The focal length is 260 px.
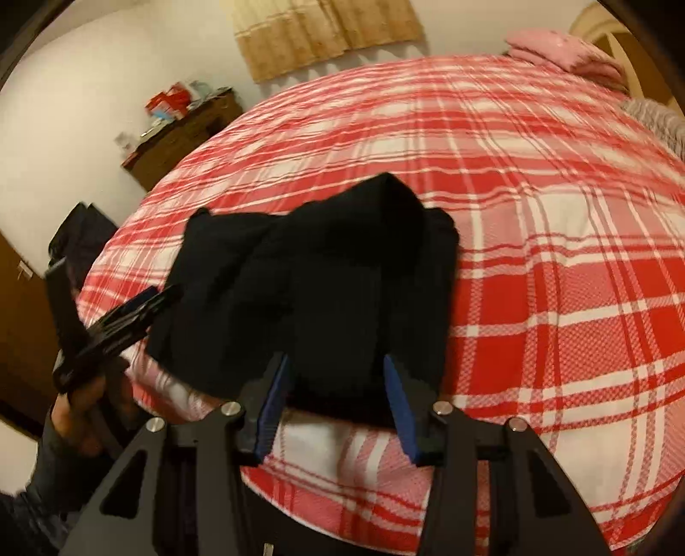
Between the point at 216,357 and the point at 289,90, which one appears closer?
the point at 216,357

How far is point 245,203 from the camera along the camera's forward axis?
0.336 metres

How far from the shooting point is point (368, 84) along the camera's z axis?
0.606m

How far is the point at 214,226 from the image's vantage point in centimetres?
22.6

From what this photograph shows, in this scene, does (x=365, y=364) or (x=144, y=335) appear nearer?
(x=365, y=364)

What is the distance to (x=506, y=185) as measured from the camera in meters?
0.179

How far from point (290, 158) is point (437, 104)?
27.7 cm

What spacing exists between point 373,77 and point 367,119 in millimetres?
558

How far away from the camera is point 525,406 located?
9.2cm

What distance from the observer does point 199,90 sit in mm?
1851

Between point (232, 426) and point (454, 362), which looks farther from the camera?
point (454, 362)

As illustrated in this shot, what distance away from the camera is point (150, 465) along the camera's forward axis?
1.86 inches

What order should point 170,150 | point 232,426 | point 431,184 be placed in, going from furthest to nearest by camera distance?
point 170,150 → point 431,184 → point 232,426

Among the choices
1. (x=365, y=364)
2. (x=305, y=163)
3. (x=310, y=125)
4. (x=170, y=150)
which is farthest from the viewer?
(x=170, y=150)

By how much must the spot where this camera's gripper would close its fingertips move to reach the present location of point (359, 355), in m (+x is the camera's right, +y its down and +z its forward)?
(0.012, -0.004, 0.003)

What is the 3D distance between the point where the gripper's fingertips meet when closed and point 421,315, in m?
0.054

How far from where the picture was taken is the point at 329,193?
0.266 m

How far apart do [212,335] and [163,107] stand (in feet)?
8.892

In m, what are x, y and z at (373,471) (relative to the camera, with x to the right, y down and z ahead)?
(0.022, 0.099, 0.118)

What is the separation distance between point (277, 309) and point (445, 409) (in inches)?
5.01

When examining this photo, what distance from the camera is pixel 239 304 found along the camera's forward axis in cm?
18.0

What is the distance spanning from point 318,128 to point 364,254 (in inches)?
16.32

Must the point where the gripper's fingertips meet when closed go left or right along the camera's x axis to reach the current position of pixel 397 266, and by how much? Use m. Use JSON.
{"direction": "right", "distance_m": 0.035}

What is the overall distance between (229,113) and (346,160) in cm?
255.0

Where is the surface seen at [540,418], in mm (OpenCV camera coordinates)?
(98, 60, 84)

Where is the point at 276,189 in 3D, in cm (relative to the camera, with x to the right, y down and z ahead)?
(-7.6, -13.7, 32.5)

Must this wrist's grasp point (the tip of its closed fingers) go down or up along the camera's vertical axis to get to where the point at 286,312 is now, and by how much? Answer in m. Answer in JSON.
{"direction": "up", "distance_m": 0.023}
